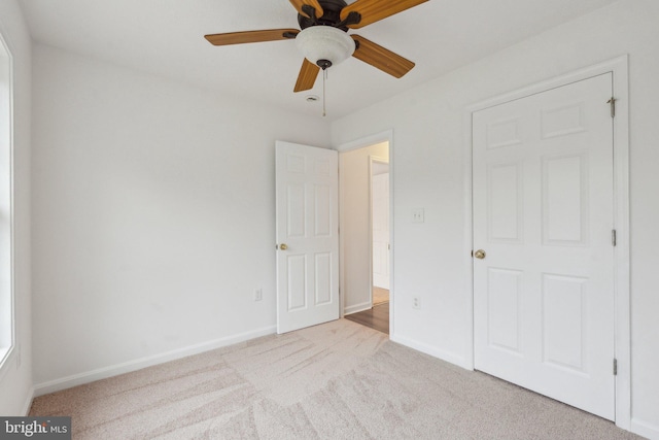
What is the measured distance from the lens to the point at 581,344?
1.92m

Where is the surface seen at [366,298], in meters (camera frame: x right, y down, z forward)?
(0.49, 1.05, 4.17)

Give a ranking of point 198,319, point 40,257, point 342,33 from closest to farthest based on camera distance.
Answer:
point 342,33, point 40,257, point 198,319

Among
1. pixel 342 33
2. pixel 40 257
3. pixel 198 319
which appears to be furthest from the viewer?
pixel 198 319

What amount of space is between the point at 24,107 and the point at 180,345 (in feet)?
6.68

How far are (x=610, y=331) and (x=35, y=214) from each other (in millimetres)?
3700

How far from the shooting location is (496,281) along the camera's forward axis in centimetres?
233

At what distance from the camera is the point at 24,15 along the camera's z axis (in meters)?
1.85

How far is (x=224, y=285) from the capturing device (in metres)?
2.96

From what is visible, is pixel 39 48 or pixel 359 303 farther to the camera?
pixel 359 303

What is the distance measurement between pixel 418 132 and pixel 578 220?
4.61ft

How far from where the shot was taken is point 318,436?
67.2 inches

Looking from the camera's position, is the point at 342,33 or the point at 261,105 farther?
the point at 261,105

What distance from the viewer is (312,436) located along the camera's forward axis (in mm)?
1707

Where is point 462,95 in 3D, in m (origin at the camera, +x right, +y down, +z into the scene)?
(1.07, -1.00, 2.50)

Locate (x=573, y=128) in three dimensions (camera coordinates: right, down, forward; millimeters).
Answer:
(1522, -573, 1944)

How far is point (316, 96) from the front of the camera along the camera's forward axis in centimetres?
303

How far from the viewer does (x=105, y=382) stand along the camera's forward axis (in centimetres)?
229

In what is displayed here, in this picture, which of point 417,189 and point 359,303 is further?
point 359,303

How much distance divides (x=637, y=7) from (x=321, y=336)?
3269 mm

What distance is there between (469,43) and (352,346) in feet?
8.61

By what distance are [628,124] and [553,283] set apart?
3.36 feet

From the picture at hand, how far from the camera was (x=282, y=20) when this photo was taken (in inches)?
74.7
